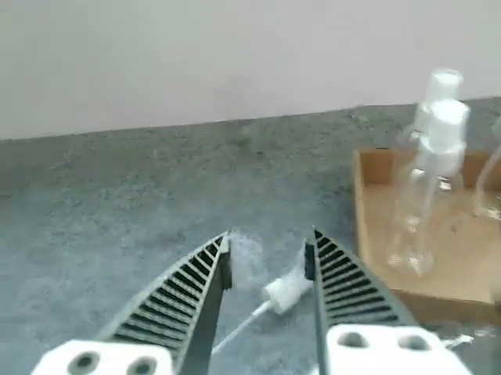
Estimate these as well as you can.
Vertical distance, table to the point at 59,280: 0mm
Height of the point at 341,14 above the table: 120mm
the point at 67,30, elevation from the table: 133mm
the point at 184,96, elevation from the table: 39mm
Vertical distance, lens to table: 256mm
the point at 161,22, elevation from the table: 131mm
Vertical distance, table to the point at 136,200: 0mm
